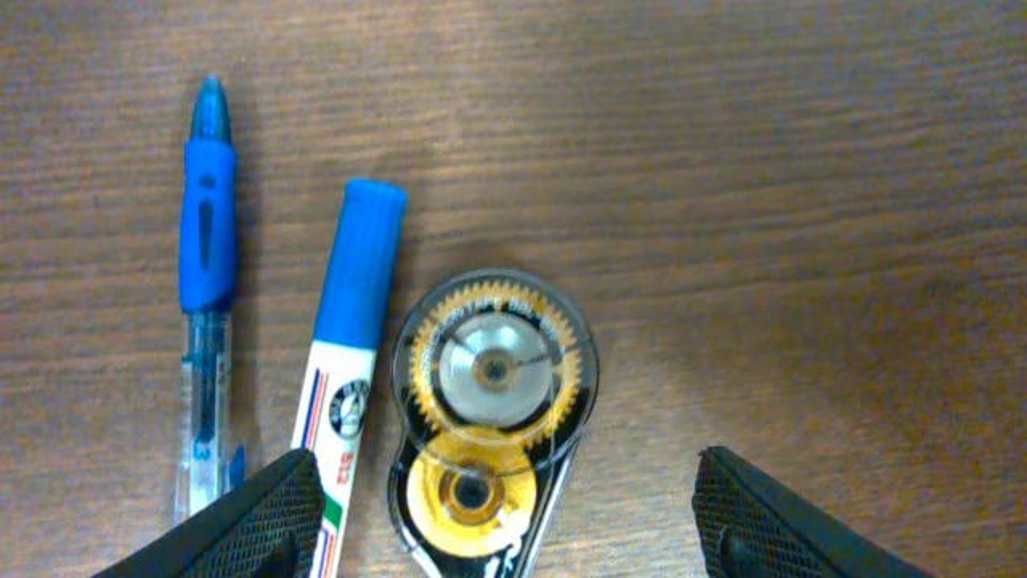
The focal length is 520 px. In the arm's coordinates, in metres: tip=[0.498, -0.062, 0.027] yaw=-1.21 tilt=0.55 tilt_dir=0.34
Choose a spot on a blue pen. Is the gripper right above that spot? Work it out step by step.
Blue pen: pixel (204, 238)
Spot straight below the gripper: (508, 448)
Gap right in the image ≈ -0.071 m
Gap up in the image ≈ 0.047 m
Image right, in the arm's axes = (cos(yaw), sin(yaw)) = (cos(-1.21), sin(-1.21)) = (0.353, -0.936)
Image up, in the arm's axes = (-sin(yaw), cos(yaw)) = (0.936, 0.353)
Move = gap right × image right + gap up × image up = -0.071 × (0.353, -0.936) + 0.047 × (0.936, 0.353) = (0.019, 0.083) m
Goal = tip + move = (0.498, -0.062) + (0.019, 0.083) = (0.517, 0.021) m
Distance to move = √(0.019² + 0.083²) = 0.085 m
Lined up (within 0.02 m)? 0.085 ≥ 0.02, so no
